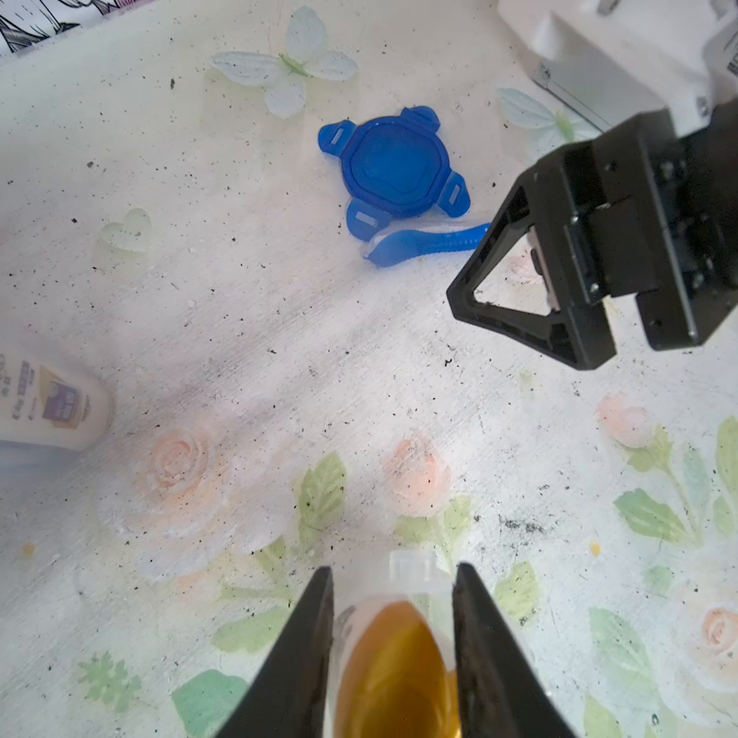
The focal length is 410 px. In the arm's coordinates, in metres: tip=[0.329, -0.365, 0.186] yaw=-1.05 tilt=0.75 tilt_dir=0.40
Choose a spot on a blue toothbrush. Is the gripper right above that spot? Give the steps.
Blue toothbrush: pixel (405, 244)
Spot straight below the gripper: (367, 522)
Error right in the picture ≈ 0.024 m
Error up in the picture ≈ 0.181 m
Picture right, in the arm's axes = (cos(yaw), sin(yaw)) = (cos(-1.05), sin(-1.05)) = (0.498, -0.867)
Picture up, in the arm's axes = (-sin(yaw), cos(yaw)) = (0.867, 0.498)
Move = error right * picture right + error up * picture up = 0.024 * (0.498, -0.867) + 0.181 * (0.867, 0.498) = (0.169, 0.069) m
Target = tip + move = (0.329, -0.365) + (0.169, 0.069) = (0.498, -0.296) m
Length of the move = sqrt(0.169^2 + 0.069^2) = 0.183 m
Lined up (within 0.02 m)? 0.183 >= 0.02, so no
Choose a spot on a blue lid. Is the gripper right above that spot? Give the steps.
Blue lid: pixel (393, 155)
Spot straight below the gripper: (367, 522)
Error right in the picture ≈ 0.016 m
Error up in the picture ≈ 0.261 m
Picture right, in the arm's axes = (cos(yaw), sin(yaw)) = (cos(-1.05), sin(-1.05)) = (0.498, -0.867)
Picture up, in the arm's axes = (-sin(yaw), cos(yaw)) = (0.867, 0.498)
Move = error right * picture right + error up * picture up = 0.016 * (0.498, -0.867) + 0.261 * (0.867, 0.498) = (0.234, 0.116) m
Target = tip + move = (0.329, -0.365) + (0.234, 0.116) = (0.563, -0.249) m
Length of the move = sqrt(0.234^2 + 0.116^2) = 0.261 m
Lined up (within 0.02 m)? 0.261 >= 0.02, so no
